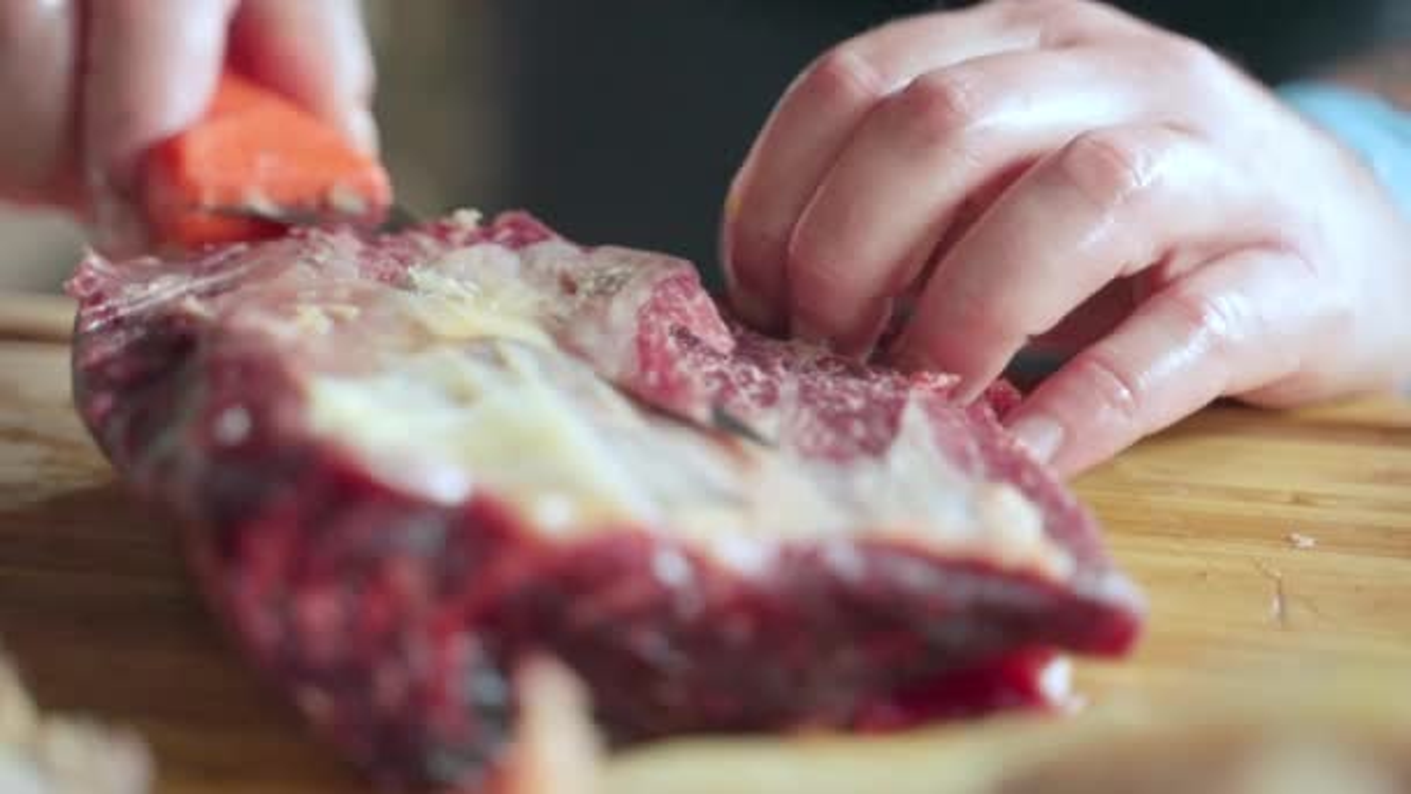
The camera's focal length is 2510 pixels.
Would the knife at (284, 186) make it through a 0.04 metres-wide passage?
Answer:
Yes
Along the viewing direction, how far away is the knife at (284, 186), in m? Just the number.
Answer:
0.391
